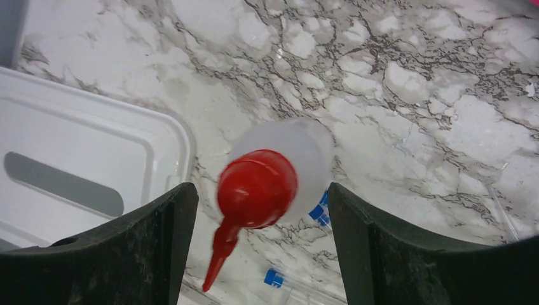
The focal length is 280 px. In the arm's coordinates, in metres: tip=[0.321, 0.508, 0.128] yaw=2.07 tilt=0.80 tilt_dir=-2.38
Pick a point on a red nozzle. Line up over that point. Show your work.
Red nozzle: pixel (257, 185)
Spot straight below the gripper: (261, 188)
Gap right in the picture ≈ 0.007 m
Gap up in the picture ≈ 0.008 m
Picture right, in the arm's axes = (cos(yaw), sin(yaw)) = (cos(2.07), sin(2.07)) = (-0.479, 0.878)
Picture up, in the arm's axes = (-sin(yaw), cos(yaw)) = (-0.878, -0.479)
Move = gap right × picture right + gap up × picture up = 0.007 × (-0.479, 0.878) + 0.008 × (-0.878, -0.479) = (-0.010, 0.002) m
Goal = tip + move = (0.321, 0.508) + (-0.010, 0.002) = (0.311, 0.510) m
Length of the move = √((-0.010)² + 0.002²) = 0.010 m
Lined up to begin with (within 0.02 m)? 0.010 < 0.02, so yes
